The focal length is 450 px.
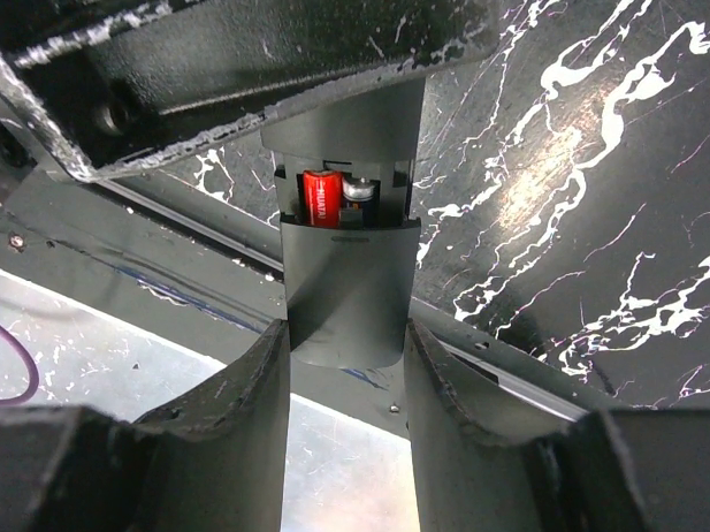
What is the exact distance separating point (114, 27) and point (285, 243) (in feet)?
0.221

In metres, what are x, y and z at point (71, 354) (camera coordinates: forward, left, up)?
(0.441, 0.280, -0.087)

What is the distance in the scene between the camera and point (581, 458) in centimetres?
3.8

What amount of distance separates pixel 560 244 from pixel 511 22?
14.9 centimetres

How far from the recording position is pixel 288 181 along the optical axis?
11.8 centimetres

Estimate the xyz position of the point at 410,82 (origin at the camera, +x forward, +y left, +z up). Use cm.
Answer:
(9.5, -1.2, 3.9)

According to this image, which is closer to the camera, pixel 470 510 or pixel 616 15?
pixel 470 510

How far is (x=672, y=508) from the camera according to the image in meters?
0.030

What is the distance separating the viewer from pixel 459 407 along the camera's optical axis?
0.251ft

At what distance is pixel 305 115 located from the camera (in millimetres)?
100

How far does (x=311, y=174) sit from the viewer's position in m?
0.113

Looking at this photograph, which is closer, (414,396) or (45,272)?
(414,396)

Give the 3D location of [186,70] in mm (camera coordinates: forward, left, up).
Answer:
(84, 32, 37)

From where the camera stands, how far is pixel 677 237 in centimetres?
29.9

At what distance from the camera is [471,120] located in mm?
269

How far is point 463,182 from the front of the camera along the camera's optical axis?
0.293m

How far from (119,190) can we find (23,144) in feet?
0.929

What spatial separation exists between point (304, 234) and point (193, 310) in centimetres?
29.4

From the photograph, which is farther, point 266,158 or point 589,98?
point 266,158

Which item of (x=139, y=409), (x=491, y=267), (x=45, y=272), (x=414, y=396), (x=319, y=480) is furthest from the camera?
(x=319, y=480)

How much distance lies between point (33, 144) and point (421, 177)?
0.240 metres

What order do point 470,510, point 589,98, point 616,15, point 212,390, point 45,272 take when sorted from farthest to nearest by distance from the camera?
point 45,272 > point 589,98 > point 616,15 > point 212,390 > point 470,510

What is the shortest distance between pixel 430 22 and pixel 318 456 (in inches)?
19.53
